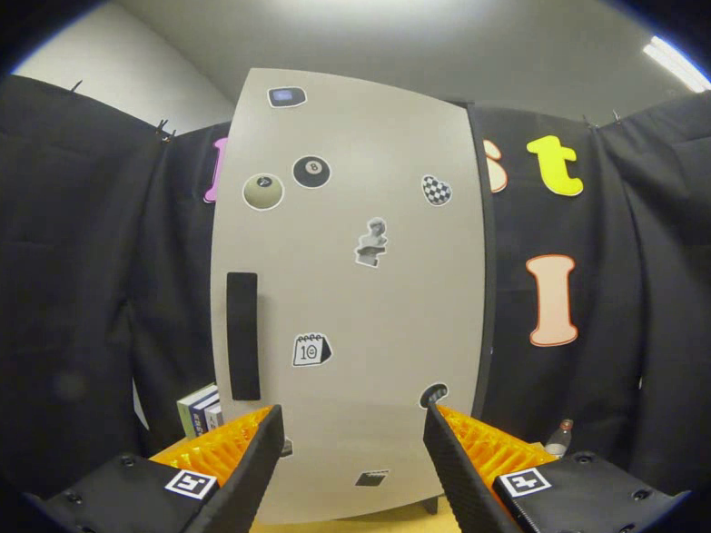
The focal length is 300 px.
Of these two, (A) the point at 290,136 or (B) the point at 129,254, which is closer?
(A) the point at 290,136

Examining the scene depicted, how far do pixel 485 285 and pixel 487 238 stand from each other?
77 millimetres

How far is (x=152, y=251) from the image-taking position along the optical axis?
0.92 metres

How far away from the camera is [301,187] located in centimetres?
30.3

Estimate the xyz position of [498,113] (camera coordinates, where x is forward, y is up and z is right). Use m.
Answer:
(1.009, 0.769, 0.602)

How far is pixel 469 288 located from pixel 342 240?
0.609ft

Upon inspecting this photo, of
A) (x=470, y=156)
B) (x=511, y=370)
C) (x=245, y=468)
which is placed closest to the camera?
(x=245, y=468)

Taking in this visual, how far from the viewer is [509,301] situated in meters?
0.86

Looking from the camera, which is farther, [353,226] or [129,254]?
[129,254]

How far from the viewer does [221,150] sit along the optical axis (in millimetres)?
1011

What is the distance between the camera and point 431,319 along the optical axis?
1.144 feet

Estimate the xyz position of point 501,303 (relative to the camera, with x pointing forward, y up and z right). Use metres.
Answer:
(0.869, -0.129, 0.470)

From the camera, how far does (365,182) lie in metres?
0.33

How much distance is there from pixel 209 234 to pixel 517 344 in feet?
3.65

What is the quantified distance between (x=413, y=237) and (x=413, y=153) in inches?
5.24

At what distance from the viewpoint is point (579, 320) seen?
0.78 metres

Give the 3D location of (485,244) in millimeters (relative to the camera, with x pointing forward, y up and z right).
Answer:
(391, 38, 182)

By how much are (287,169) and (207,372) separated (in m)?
0.90

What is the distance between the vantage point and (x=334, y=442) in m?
0.29

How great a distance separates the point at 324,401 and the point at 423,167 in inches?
13.79

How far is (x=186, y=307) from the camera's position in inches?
35.91

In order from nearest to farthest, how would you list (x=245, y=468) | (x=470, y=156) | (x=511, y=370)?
1. (x=245, y=468)
2. (x=470, y=156)
3. (x=511, y=370)

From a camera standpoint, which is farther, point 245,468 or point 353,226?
point 353,226
